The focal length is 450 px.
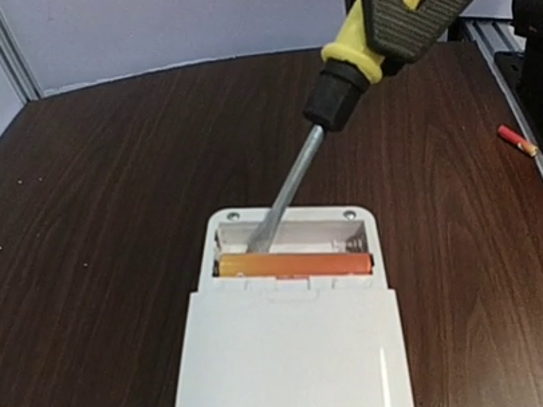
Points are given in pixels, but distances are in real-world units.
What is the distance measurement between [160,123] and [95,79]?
0.28 metres

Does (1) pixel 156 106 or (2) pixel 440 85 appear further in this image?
(1) pixel 156 106

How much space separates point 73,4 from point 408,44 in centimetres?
66.8

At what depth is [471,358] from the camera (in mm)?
252

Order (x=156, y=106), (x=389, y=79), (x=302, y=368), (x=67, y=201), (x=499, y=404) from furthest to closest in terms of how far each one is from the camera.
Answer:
(x=156, y=106), (x=389, y=79), (x=67, y=201), (x=499, y=404), (x=302, y=368)

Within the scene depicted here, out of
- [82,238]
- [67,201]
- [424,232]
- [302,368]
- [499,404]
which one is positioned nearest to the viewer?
[302,368]

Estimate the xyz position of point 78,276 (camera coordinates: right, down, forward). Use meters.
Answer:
(-0.171, 0.061, 0.371)

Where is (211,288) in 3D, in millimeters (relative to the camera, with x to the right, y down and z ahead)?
(-16, 22, 117)

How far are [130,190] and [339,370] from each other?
0.38 metres

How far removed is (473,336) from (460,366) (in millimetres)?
24

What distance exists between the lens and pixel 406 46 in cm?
11.9

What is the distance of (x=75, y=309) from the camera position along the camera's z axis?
34.4 cm

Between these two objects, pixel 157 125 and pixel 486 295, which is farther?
pixel 157 125

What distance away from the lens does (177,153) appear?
466 mm

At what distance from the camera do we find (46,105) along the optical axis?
65.2cm

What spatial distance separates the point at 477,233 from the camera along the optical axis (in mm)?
320

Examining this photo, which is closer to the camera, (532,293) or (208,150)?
(532,293)

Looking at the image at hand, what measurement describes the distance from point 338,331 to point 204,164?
35.6 centimetres

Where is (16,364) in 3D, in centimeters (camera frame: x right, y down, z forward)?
(-21.3, 12.6, 31.6)

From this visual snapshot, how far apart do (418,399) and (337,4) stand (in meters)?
0.52

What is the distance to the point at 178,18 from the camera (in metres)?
0.63

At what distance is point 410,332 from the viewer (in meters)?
0.27

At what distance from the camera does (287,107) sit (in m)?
0.49
